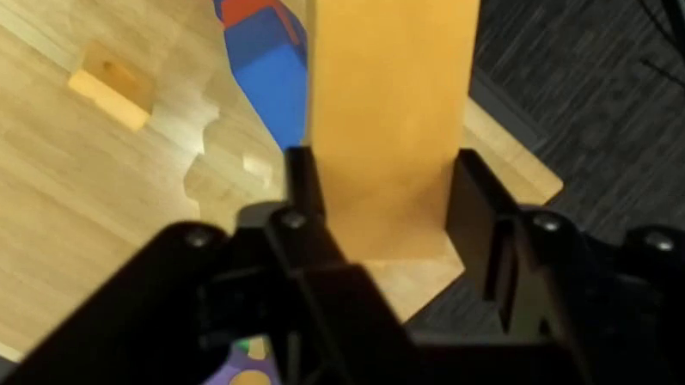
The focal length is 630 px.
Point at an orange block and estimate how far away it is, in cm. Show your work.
Location: (394, 59)
Edge pixels: (308, 105), (464, 109)
Span in the image = sqrt((464 - 308)^2 + (109 - 105)^2) = 156 px
Real span ≈ 4.1 cm
Distance from the camera = focal length * real span / span in the image = 630 * 4.1 / 156 = 16.6 cm
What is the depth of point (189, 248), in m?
0.113
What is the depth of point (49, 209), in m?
0.691
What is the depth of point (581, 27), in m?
1.728
